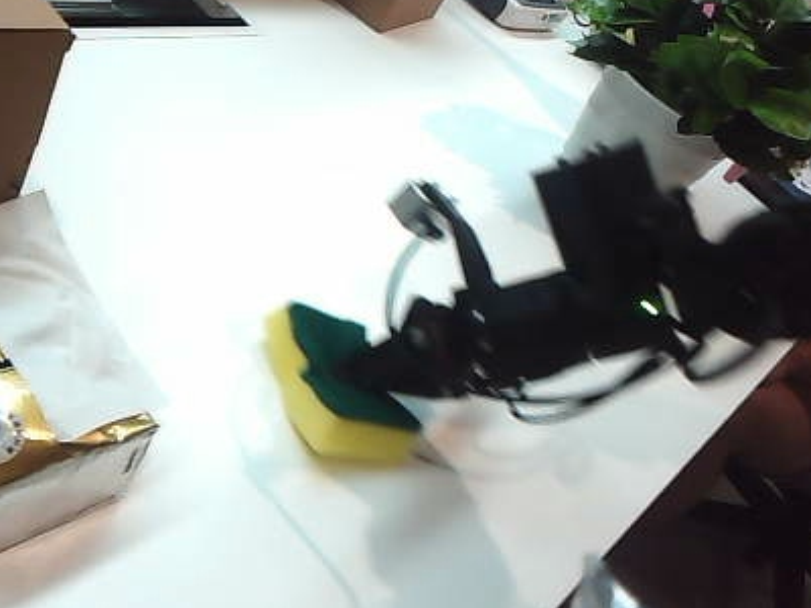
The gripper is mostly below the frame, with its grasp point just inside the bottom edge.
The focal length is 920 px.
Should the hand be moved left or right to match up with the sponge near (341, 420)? right
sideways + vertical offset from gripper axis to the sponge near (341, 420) 2.5cm to the right, 27.2cm down
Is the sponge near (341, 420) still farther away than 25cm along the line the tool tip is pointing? yes
